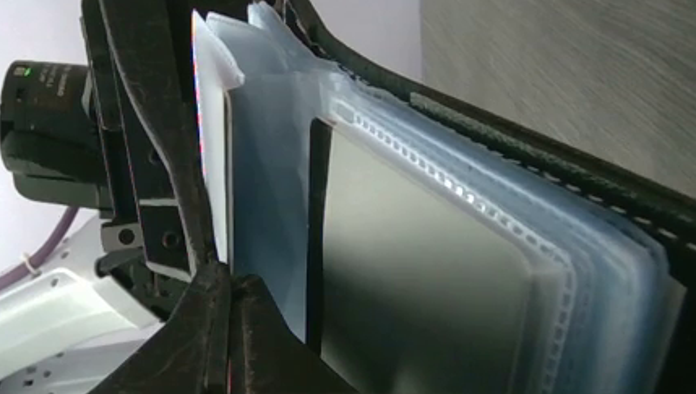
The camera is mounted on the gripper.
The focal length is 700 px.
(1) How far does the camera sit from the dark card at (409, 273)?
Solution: The dark card at (409, 273) sits about 4 inches away.
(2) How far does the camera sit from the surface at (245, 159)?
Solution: The surface at (245, 159) sits about 6 inches away.
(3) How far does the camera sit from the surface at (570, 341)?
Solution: The surface at (570, 341) sits about 3 inches away.
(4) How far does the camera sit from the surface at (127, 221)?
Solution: The surface at (127, 221) sits about 10 inches away.
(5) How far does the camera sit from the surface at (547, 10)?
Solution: The surface at (547, 10) sits about 12 inches away.
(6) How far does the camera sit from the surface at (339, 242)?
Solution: The surface at (339, 242) sits about 5 inches away.
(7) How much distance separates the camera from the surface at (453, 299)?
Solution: Looks like 4 inches.
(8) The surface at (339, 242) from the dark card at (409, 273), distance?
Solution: Straight line: 1 inch.
